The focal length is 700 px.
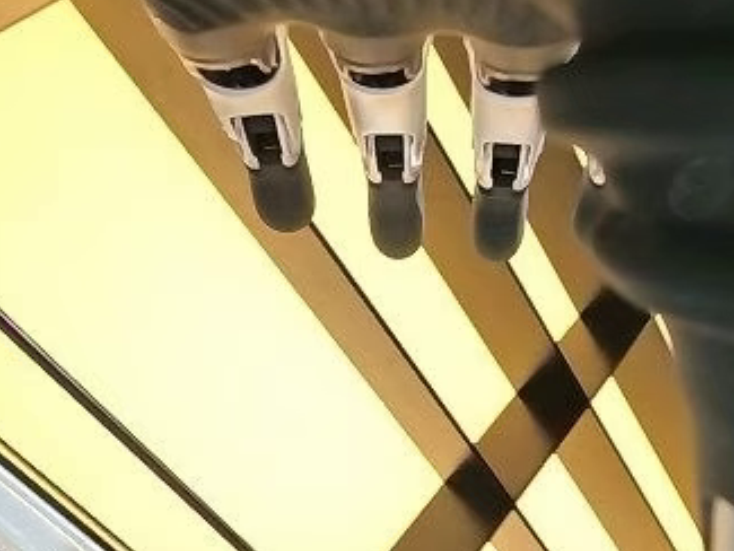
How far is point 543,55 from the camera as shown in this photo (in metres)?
0.126

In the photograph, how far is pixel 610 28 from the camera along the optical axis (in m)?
0.061

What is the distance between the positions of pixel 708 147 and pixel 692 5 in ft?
0.036

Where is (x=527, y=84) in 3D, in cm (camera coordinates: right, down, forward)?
(3.1, -3.6, 14.0)

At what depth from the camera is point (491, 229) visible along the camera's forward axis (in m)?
0.179

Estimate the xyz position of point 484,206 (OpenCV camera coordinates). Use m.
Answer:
(0.029, -0.017, 0.174)

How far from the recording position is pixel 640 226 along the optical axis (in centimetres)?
6.6

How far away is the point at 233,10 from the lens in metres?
0.091

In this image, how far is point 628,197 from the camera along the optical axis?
0.220 ft

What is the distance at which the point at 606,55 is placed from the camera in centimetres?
6.2

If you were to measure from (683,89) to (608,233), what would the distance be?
1.7 cm

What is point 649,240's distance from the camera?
0.066 metres

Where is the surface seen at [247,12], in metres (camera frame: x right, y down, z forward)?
(-0.014, -0.031, 0.091)

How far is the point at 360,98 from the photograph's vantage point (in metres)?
0.153
